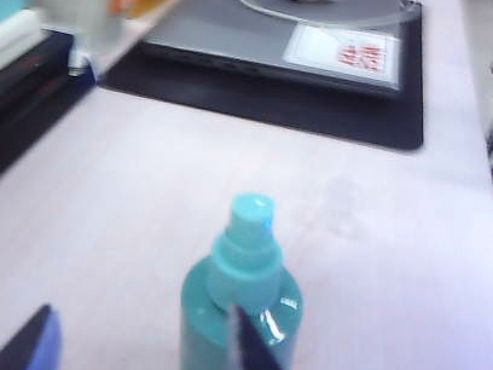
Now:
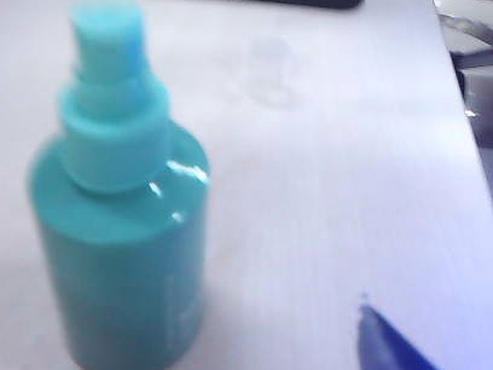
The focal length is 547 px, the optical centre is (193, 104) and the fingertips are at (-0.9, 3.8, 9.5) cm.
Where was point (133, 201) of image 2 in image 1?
[252, 320]
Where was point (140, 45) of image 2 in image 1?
[269, 224]
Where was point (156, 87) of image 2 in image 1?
[276, 249]
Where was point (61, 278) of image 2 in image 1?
[194, 366]
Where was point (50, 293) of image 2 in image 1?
out of view
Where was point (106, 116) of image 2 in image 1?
[246, 267]
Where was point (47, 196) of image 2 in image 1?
[195, 310]
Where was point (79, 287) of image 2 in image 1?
out of view
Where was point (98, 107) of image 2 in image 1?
[242, 261]
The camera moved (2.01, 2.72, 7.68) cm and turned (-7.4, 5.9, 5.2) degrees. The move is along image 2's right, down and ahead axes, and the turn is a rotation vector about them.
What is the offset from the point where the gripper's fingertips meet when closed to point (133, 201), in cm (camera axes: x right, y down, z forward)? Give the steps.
In image 1: (252, 320)
Lens distortion: small
Corrected for the turn = (252, 320) rotated by (7.4, -5.9, -5.2) degrees = (209, 237)
Shift in x = 209 - 133 = 76 px
Pixels from centre = 209 - 193 = 16 px
Depth = (focal length × move right - pixels from centre × move ahead) / shift = (547 × 2.01 - 16 × 7.68) / 76 = (1099.47 - 122.88) / 76 = 976.59 / 76 = 12.8 cm
Right of the camera = (x - centre x) × depth / focal length = (133 - 193) × 12.8 / 547 = -1.4 cm
Down from the camera = (y - centre y) × depth / focal length = (201 - 104) × 12.8 / 547 = 2.3 cm
From the fingertips = (right, down, depth) - fingertips = (-1.4, 2.3, 12.8) - (-0.9, 3.8, 9.5) = (-0.5, -1.5, 3.3) cm
If I closed now, would that point be between the fingertips? no
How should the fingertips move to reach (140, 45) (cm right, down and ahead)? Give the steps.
In image 1: (269, 224)
Lens distortion: small
Corrected for the turn = (269, 224) rotated by (7.4, -5.9, -5.2) degrees = (218, 146)
Shift in y = 146 - 45 = 101 px
Pixels from centre = 146 - 104 = 42 px
Depth = (focal length × move down - pixels from centre × move ahead) / shift = (547 × 2.72 - 42 × 7.68) / 101 = (1487.84 - 322.56) / 101 = 1165.28 / 101 = 11.5 cm
Right of the camera = (x - centre x) × depth / focal length = (140 - 193) × 11.5 / 547 = -1.1 cm
Down from the camera = (y - centre y) × depth / focal length = (45 - 104) × 11.5 / 547 = -1.2 cm
From the fingertips = (right, down, depth) - fingertips = (-1.1, -1.2, 11.5) - (-0.9, 3.8, 9.5) = (-0.2, -5.0, 2.0) cm
If I closed now, would that point be between the fingertips? no
